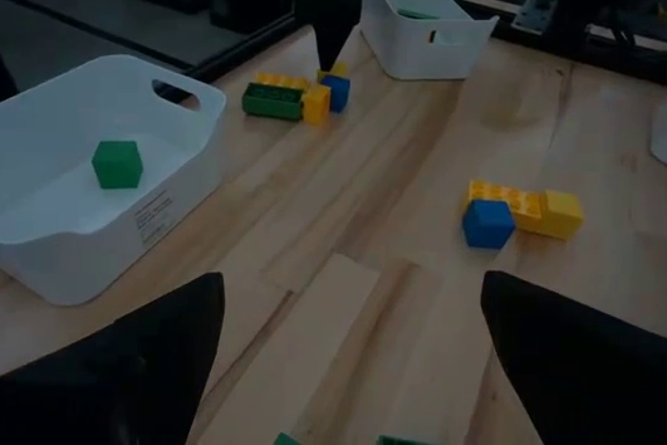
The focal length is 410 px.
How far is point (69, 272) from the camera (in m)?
0.256
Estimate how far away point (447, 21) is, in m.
0.479
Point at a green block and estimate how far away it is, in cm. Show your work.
Position in the image: (114, 160)
Edges: (117, 141), (117, 187)
Size in pixels = 187 - 141 = 46 px
Actual size ≈ 4.0 cm
Depth = focal length · actual size / size in pixels = 410 · 4.0 / 46 = 35.7 cm
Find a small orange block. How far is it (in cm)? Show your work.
Position in the image: (315, 97)
Edges: (315, 84), (315, 123)
Size in pixels = 123 - 84 = 39 px
Actual size ≈ 4.2 cm
Depth = focal length · actual size / size in pixels = 410 · 4.2 / 39 = 44.2 cm
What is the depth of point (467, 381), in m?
0.268
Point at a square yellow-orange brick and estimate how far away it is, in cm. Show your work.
Position in the image: (562, 210)
Edges: (556, 236), (565, 193)
Size in pixels = √((565 - 556)² + (236 - 193)²) = 44 px
Actual size ≈ 3.9 cm
Depth = focal length · actual size / size in pixels = 410 · 3.9 / 44 = 36.3 cm
